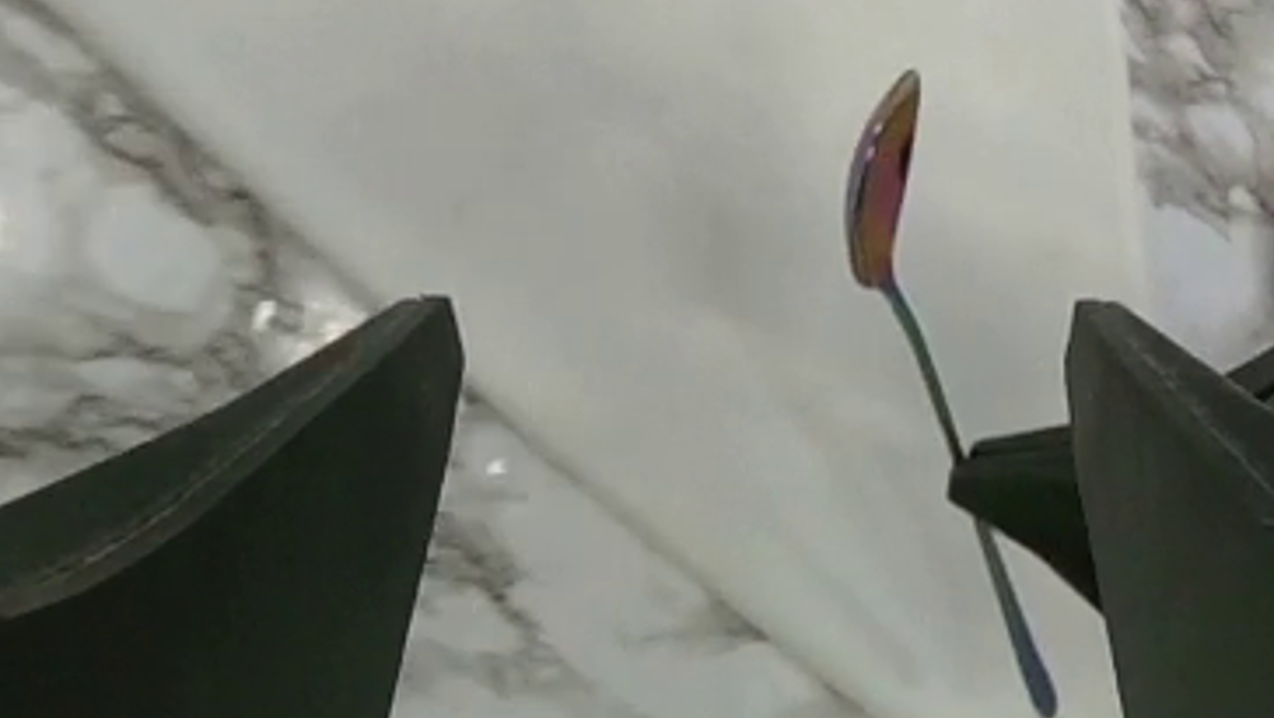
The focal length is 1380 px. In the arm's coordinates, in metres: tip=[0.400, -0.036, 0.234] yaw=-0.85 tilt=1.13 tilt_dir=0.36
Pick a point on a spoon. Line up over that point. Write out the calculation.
Spoon: at (890, 138)
Going straight down, the gripper lands at: (247, 343)
Error right in the image: about 0.107 m
Error up in the image: about 0.044 m
Image right, in the arm's axes = (cos(yaw), sin(yaw)) = (cos(-0.85), sin(-0.85)) = (0.660, -0.751)
Image up, in the arm's axes = (-sin(yaw), cos(yaw)) = (0.751, 0.660)
Move = error right * image right + error up * image up = 0.107 * (0.660, -0.751) + 0.044 * (0.751, 0.660) = (0.104, -0.051) m
Goal = tip + move = (0.400, -0.036) + (0.104, -0.051) = (0.504, -0.087) m
Distance to move = sqrt(0.104^2 + (-0.051)^2) = 0.116 m
Lined up to begin with (within 0.02 m)? 0.116 >= 0.02, so no
